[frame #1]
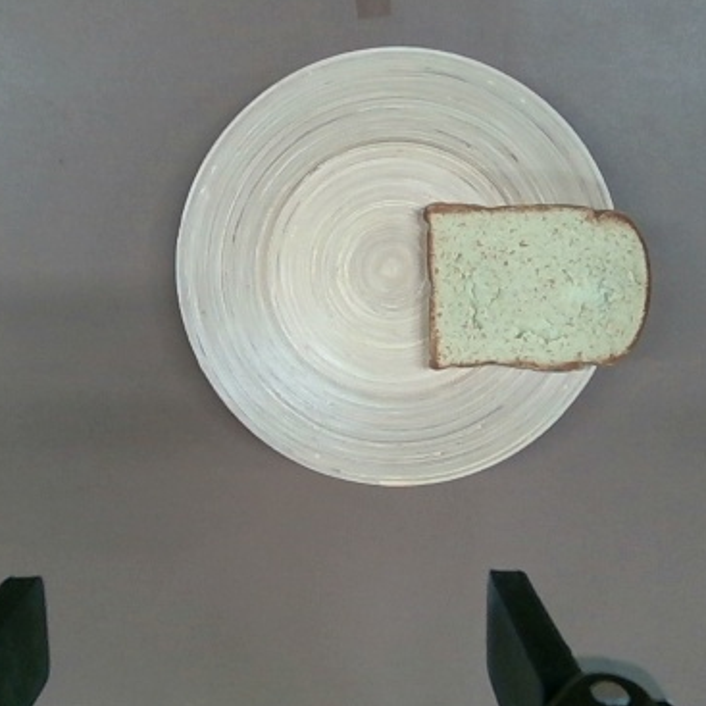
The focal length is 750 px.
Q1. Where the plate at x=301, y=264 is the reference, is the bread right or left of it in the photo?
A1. right

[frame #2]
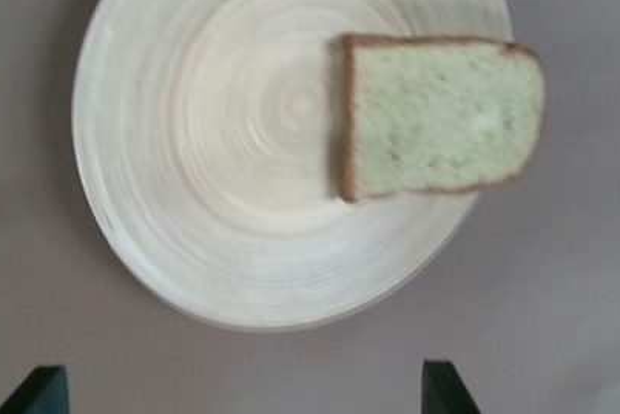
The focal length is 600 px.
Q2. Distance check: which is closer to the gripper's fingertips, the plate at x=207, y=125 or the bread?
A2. the plate

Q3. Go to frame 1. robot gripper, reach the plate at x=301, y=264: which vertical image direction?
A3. up

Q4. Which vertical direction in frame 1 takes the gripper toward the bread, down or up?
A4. up

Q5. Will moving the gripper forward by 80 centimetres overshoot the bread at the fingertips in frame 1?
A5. yes

